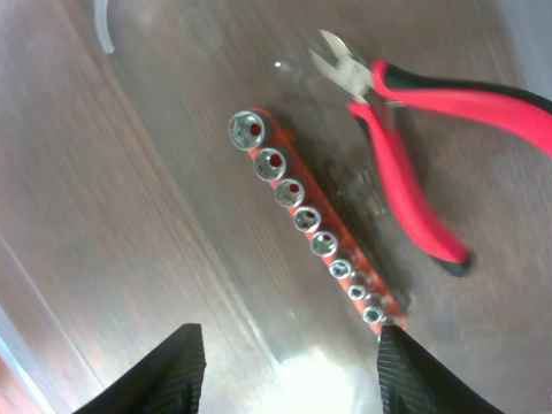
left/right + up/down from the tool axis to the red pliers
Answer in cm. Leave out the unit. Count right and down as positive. (8.7, -4.5)
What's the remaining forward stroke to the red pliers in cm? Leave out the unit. 7.9
